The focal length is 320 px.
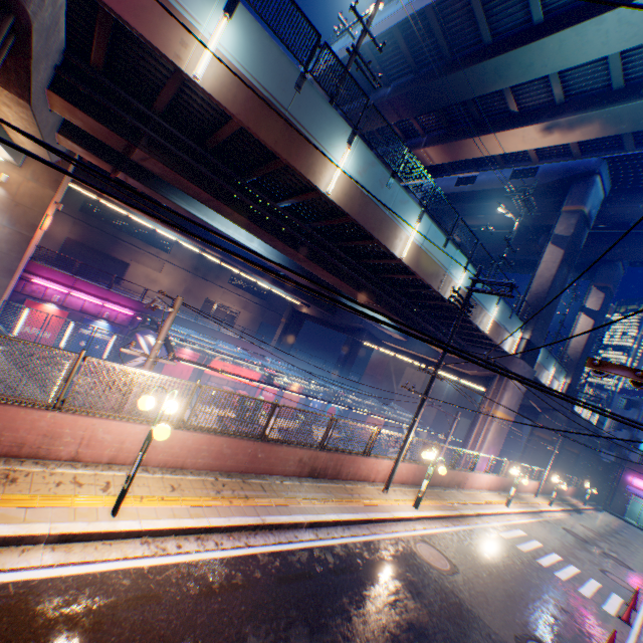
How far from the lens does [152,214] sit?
9.25ft

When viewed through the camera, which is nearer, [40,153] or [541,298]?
[40,153]

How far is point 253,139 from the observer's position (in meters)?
10.6

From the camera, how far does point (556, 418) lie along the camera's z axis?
107ft

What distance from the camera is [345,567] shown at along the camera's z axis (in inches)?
301

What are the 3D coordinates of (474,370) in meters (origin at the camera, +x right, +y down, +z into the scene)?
(12.06, 3.83, 25.30)

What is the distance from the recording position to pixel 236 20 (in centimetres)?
872

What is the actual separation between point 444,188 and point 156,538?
3717cm

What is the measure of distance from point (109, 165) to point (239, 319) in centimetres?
4112

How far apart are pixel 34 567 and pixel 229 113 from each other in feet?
35.0

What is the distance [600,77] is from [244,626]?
28649mm

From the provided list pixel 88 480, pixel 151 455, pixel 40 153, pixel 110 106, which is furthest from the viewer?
pixel 40 153

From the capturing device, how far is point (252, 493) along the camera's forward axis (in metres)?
8.55

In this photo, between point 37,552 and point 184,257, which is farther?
point 184,257

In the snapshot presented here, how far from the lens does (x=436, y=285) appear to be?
16797mm

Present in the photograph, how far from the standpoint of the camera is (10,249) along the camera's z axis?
1898 cm

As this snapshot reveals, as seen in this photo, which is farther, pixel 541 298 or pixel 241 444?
pixel 541 298

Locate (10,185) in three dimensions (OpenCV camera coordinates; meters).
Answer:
(-17.80, -7.79, 18.41)

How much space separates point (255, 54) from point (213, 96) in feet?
6.08

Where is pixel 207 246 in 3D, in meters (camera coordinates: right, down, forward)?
(-10.25, -6.73, 28.91)

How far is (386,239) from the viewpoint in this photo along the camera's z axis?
13.9 m

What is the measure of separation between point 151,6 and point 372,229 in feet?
30.0

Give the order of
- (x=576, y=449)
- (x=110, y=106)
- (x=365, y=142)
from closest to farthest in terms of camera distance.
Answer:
(x=110, y=106)
(x=365, y=142)
(x=576, y=449)
